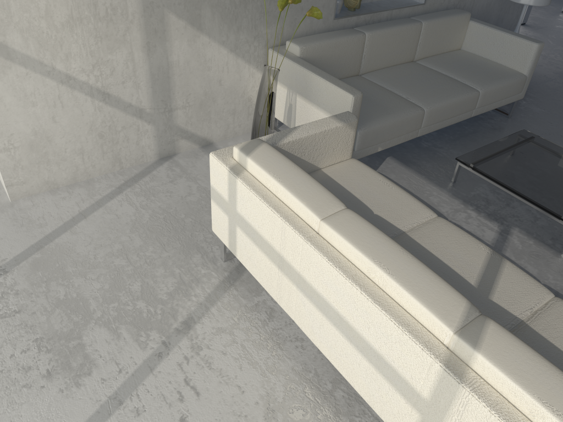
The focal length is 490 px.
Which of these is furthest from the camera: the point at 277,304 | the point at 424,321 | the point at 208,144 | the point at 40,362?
the point at 208,144

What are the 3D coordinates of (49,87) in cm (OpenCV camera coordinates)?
(-117, -62, 246)

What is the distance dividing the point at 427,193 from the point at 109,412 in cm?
210

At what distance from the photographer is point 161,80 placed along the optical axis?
280cm

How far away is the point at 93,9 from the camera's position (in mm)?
2383

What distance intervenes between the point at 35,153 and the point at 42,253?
0.58 m

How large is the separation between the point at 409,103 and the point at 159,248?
5.84ft

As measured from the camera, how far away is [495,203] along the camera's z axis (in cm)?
292

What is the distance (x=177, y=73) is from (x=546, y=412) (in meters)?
2.45

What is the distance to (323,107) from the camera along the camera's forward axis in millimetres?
2827

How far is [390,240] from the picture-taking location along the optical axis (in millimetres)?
1576

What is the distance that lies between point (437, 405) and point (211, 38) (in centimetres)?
231

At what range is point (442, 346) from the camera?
1342 mm

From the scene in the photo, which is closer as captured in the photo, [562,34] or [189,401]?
[189,401]

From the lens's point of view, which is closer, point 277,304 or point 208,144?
point 277,304

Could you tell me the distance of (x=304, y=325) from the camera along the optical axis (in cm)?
186

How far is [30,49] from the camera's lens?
91.1 inches

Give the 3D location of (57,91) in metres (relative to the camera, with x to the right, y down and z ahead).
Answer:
(-1.14, -0.61, 2.49)

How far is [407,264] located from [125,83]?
1928 millimetres

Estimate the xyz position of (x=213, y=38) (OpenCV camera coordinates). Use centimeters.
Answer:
(-40, -101, 285)

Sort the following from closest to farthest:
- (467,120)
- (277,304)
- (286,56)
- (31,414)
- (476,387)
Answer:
(476,387) → (31,414) → (277,304) → (286,56) → (467,120)

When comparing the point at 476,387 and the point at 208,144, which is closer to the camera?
the point at 476,387

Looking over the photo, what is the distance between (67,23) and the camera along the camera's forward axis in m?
2.35
